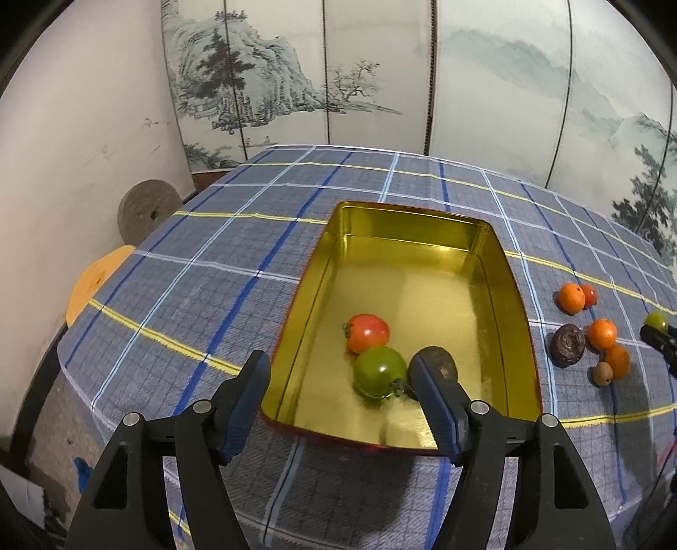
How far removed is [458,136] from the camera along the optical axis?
2.396ft

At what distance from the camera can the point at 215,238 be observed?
1.075 feet

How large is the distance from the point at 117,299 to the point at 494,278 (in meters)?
0.454

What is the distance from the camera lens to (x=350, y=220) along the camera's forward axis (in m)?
0.293

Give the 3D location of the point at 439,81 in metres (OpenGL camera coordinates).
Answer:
(0.333, 0.679, -0.611)

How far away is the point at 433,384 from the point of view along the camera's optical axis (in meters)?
0.086

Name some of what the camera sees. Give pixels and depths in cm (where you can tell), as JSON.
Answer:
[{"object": "green tomato", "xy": [379, 371], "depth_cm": 16.1}, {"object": "red tomato", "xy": [367, 332], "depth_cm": 18.8}, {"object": "counter", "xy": [203, 270], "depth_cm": 28.2}, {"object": "gold tin", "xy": [518, 305], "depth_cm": 17.5}, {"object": "dark round fruit", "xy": [440, 364]}]

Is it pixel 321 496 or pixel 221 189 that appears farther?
pixel 221 189

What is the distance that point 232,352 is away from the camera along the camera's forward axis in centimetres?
20.8

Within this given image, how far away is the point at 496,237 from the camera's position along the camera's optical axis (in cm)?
23.1

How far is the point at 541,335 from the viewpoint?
8.04 inches

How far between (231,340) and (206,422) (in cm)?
16.2

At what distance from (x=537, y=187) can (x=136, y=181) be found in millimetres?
1838

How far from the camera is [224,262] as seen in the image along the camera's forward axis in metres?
0.291

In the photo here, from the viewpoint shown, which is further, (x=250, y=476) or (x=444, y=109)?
(x=444, y=109)

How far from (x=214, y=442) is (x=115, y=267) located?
31.06 inches

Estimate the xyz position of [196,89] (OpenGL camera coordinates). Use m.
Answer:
(-0.791, 1.094, -0.971)

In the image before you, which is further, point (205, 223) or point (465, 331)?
point (205, 223)
